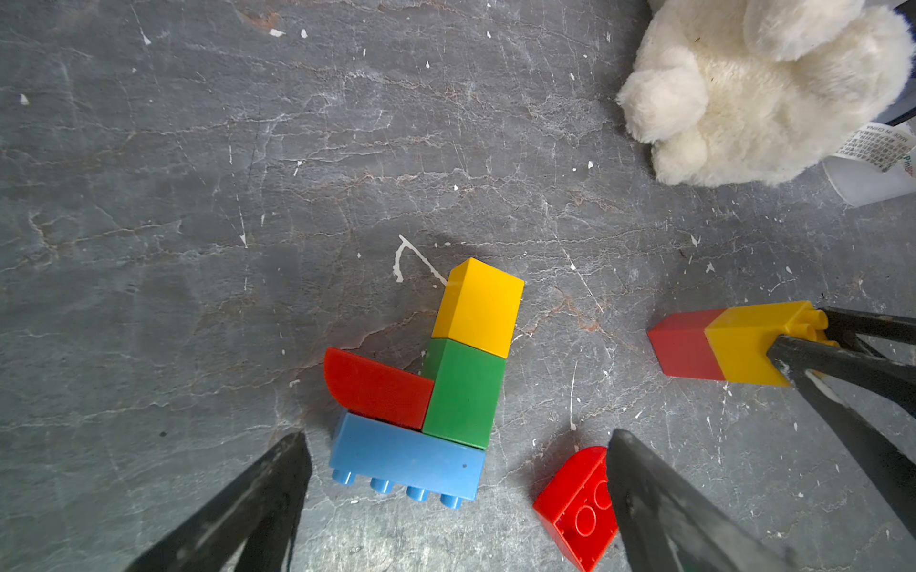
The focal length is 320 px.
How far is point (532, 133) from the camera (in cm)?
22.6
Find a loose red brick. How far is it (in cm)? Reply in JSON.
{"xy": [574, 505], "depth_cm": 16.6}
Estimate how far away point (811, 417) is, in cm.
27.4
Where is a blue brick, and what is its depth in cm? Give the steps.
Position in the image: (406, 460)
Edges: (334, 445), (478, 484)
Apparent span = √((478 - 334)² + (484 - 445)²) = 149 px
Actual span ≈ 6.4 cm
Distance from the camera = focal length × actual span / apparent span = 320 × 6.4 / 149 = 13.7 cm
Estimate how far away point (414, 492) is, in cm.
13.5
